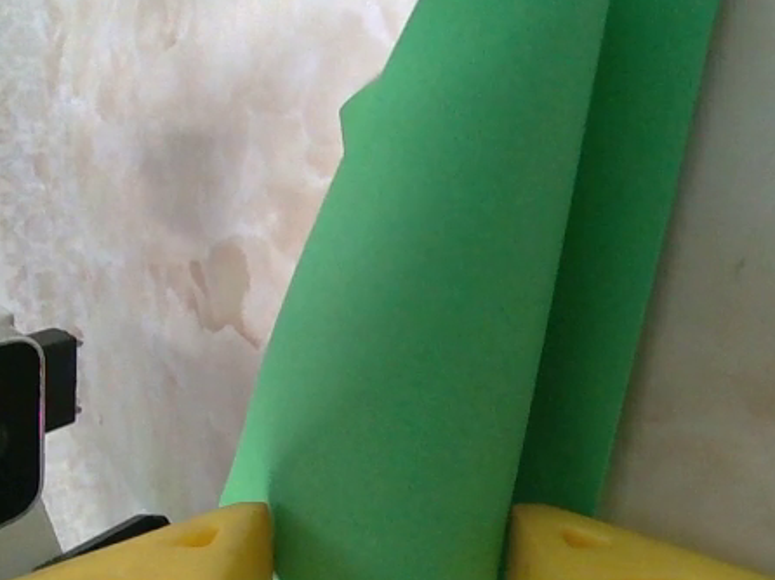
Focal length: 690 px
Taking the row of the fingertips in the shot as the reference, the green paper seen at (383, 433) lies above it.
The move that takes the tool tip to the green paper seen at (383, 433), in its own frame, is 0 cm left, 2 cm up and 0 cm back.
